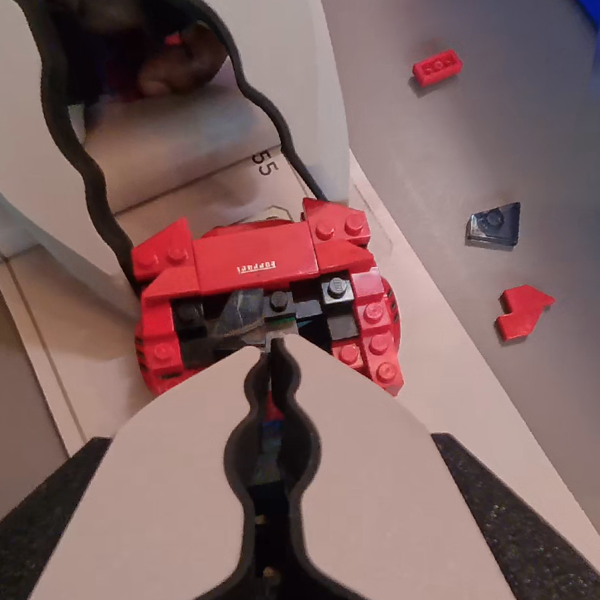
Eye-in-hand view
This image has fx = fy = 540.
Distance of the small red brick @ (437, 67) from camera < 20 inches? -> yes
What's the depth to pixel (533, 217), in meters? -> 0.194 meters
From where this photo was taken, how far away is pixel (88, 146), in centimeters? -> 18.1 centimeters
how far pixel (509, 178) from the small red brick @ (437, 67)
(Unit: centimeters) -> 4.8 centimeters
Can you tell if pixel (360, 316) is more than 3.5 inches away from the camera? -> yes
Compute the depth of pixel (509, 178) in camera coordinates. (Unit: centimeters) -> 20.0 centimeters
